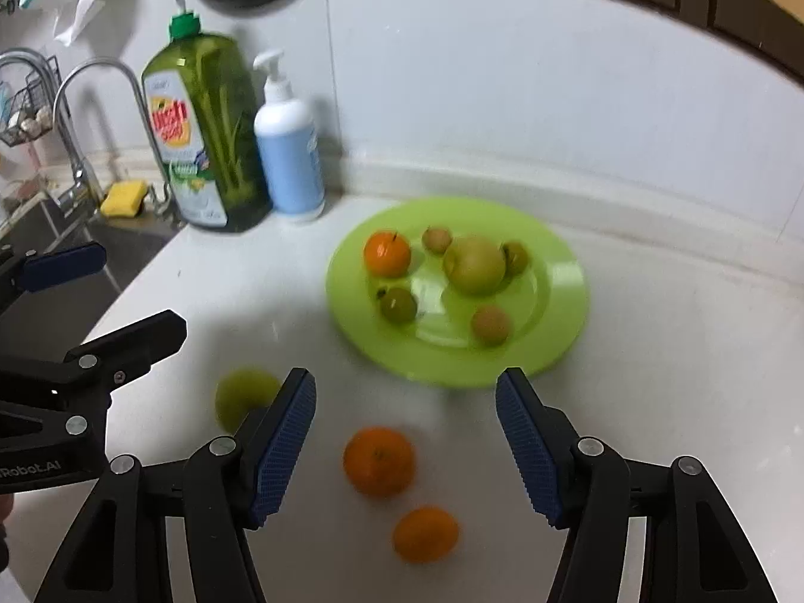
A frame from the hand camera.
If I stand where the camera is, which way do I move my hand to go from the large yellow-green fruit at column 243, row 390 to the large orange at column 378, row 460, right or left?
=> Right
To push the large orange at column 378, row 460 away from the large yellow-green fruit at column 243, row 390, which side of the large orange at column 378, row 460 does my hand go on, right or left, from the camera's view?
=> Left
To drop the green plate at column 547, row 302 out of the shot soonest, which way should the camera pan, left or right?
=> Left
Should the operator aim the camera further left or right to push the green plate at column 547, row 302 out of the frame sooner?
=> Left
